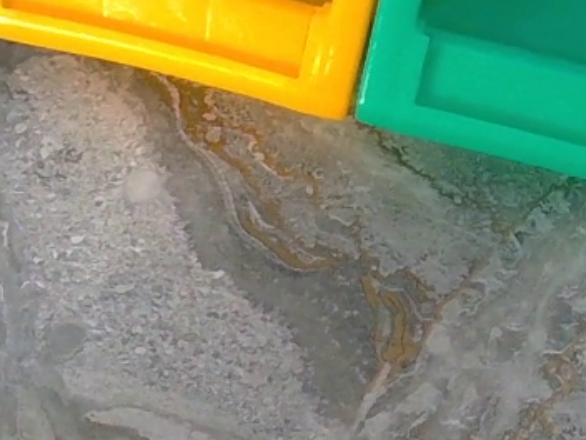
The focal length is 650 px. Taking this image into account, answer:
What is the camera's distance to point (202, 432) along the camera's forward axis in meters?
0.186

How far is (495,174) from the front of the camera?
0.212 m

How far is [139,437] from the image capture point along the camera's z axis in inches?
7.32

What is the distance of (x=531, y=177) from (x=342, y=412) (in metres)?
0.098

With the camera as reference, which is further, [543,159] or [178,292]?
[178,292]

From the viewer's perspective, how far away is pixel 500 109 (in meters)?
0.177

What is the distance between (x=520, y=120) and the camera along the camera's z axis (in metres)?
0.177

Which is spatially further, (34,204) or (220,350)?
(34,204)

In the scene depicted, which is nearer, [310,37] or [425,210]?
[310,37]

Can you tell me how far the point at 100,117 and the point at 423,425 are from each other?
145 millimetres

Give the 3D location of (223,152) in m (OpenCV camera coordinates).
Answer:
(-0.023, -0.022, 0.219)

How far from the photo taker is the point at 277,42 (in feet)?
0.605

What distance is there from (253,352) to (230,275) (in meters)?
0.025

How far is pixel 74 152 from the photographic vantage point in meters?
0.221

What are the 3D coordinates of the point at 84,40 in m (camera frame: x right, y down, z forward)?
(-0.060, -0.051, 0.196)

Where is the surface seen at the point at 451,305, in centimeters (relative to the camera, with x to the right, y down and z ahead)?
(4.9, 2.6, 19.6)

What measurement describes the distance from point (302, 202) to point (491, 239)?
6.1cm

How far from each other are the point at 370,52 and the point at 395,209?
0.175 ft

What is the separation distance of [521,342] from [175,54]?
0.434 ft

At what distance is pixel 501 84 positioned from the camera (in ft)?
0.574

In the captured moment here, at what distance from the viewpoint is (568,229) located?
20.4 centimetres
